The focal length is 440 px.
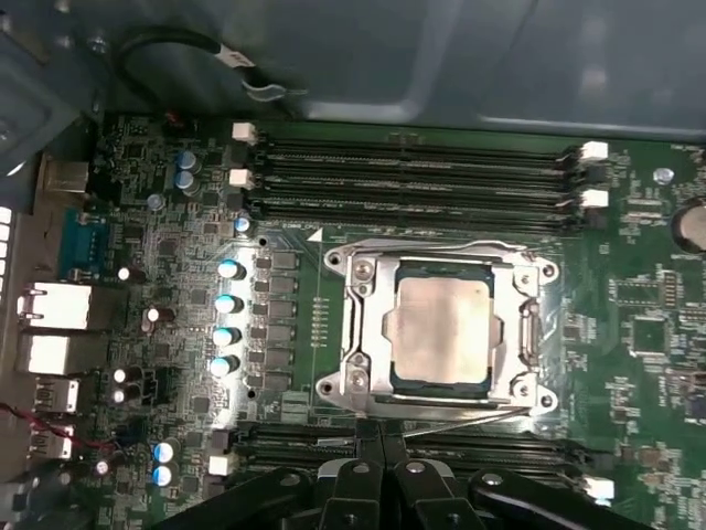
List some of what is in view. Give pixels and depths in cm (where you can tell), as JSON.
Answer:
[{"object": "thin wire lever", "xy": [479, 242]}, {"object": "silvery cpu cover", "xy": [521, 331], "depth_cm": 18.3}]

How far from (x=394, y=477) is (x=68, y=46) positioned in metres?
0.16

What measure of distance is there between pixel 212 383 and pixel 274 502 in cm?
9.9

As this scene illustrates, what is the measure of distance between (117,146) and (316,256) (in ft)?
0.34

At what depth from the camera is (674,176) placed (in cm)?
19.7

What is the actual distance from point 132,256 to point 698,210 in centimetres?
24.9

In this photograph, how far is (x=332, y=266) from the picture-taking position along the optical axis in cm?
19.1

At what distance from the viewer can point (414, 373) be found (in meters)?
0.18

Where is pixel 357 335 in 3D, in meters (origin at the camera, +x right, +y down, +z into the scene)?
(0.003, 0.027, 0.185)

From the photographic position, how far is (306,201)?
195mm

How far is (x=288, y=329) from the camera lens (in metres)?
0.18

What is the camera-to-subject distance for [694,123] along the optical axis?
0.19 metres

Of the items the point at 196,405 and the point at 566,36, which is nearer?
the point at 566,36

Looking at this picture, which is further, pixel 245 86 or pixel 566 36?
pixel 245 86

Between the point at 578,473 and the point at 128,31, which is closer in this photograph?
the point at 128,31

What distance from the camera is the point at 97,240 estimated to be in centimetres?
18.9

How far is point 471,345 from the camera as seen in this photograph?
0.594 ft

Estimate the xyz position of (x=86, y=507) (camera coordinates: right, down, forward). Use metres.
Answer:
(-0.111, 0.100, 0.182)
